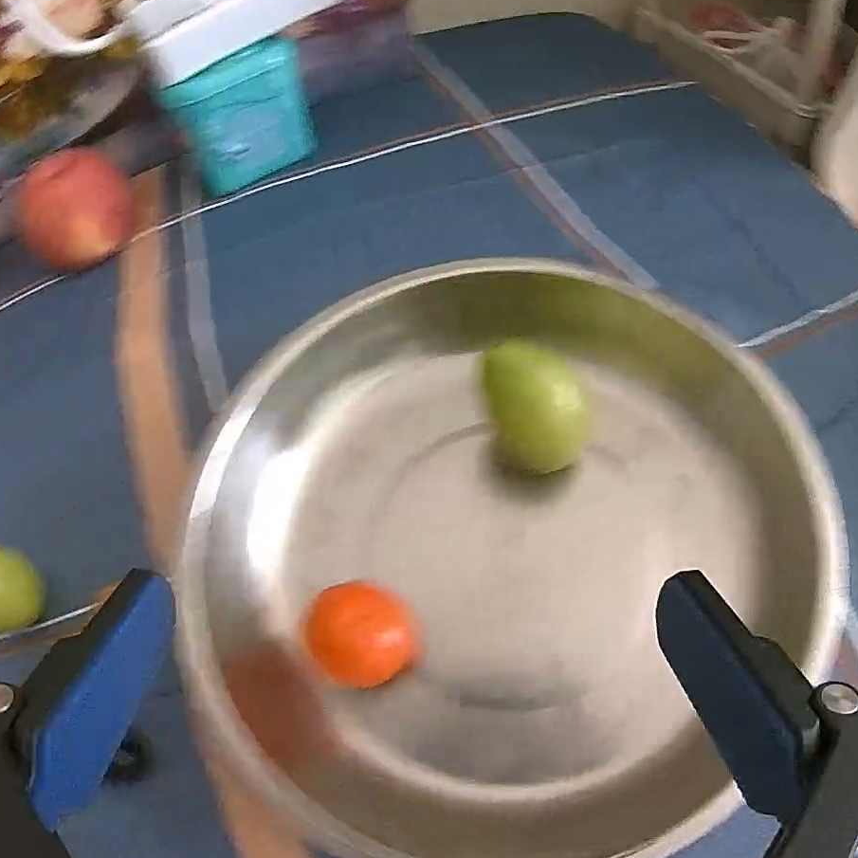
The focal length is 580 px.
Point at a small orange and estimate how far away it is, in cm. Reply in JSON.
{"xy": [360, 633], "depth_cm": 17.4}
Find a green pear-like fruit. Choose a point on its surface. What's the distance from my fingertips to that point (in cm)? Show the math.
Where the fingertips would meet: at (416, 569), depth: about 12.9 cm
Green pear-like fruit: at (534, 406), depth: about 20.6 cm
Forward = object depth - fingertip depth = 20.6 - 12.9 = 7.7 cm
Right of the fingertips: about 4.3 cm
Down from the fingertips: about -3.7 cm
Straight-line distance = sqrt(forward^2 + right^2 + down^2) = sqrt(7.7^2 + 4.3^2 + (-3.7)^2) = 9.6 cm
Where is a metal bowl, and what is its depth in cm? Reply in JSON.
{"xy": [700, 802], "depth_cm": 13.0}
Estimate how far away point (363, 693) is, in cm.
18.9
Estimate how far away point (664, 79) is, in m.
0.375
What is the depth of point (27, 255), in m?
0.347
